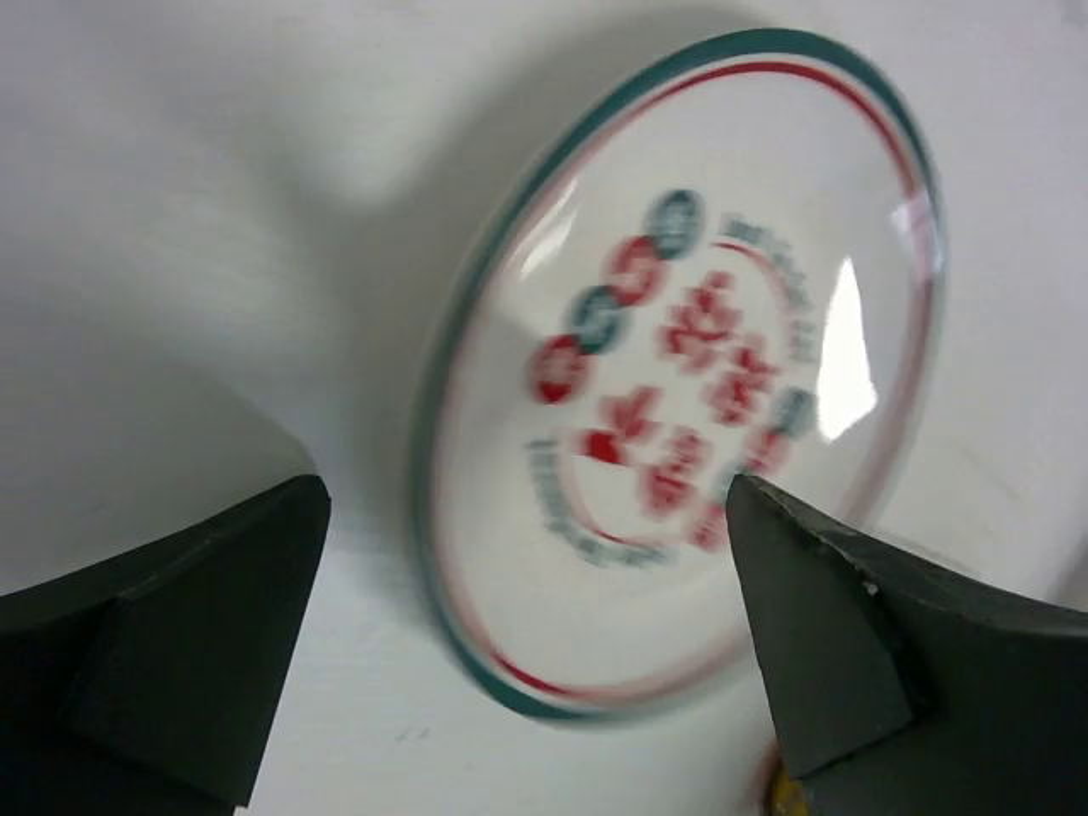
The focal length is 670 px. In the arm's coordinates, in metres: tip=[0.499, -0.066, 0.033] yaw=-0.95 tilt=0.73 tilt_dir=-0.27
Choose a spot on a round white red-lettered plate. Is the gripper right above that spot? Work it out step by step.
Round white red-lettered plate: pixel (697, 301)
Where the gripper would land: (464, 442)
Offset right in the image ≈ 0.078 m
Offset up in the image ≈ 0.024 m
Image right, in the arm's axes = (cos(yaw), sin(yaw)) = (cos(-0.95), sin(-0.95)) = (0.582, -0.813)
Image up, in the arm's axes = (-sin(yaw), cos(yaw)) = (0.813, 0.582)
Move = offset right × image right + offset up × image up = 0.078 × (0.582, -0.813) + 0.024 × (0.813, 0.582) = (0.065, -0.049) m
New position = tip + move = (0.499, -0.066) + (0.065, -0.049) = (0.564, -0.115) m
Length of the move = √(0.065² + (-0.049)²) = 0.081 m
Lined up (within 0.02 m)? 0.081 ≥ 0.02, so no
